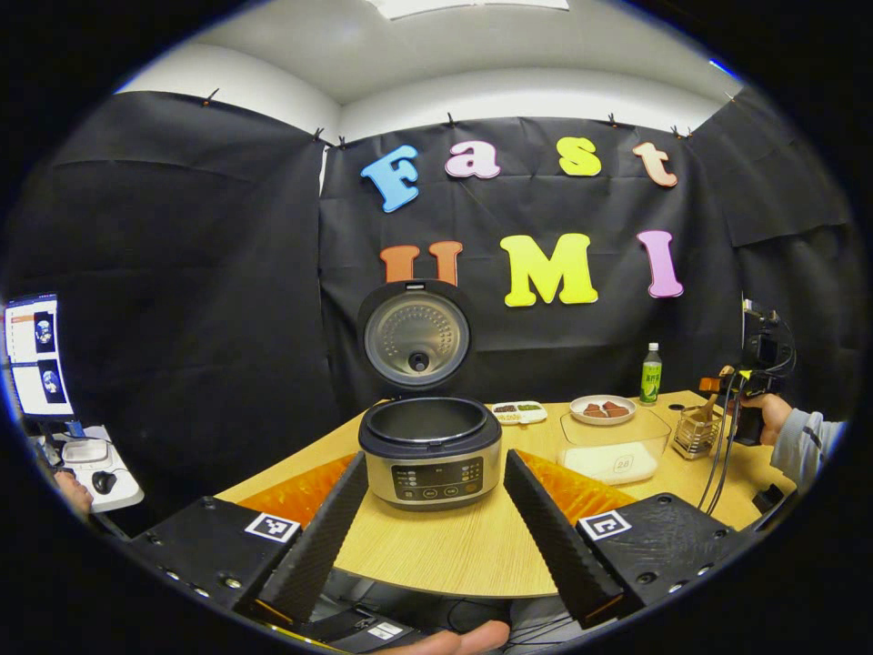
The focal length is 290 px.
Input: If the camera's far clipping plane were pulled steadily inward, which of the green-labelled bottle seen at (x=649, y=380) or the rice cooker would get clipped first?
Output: the green-labelled bottle
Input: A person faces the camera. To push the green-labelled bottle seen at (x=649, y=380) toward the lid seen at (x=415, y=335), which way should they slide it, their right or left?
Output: right
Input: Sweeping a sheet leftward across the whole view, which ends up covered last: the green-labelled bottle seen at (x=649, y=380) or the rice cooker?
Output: the rice cooker
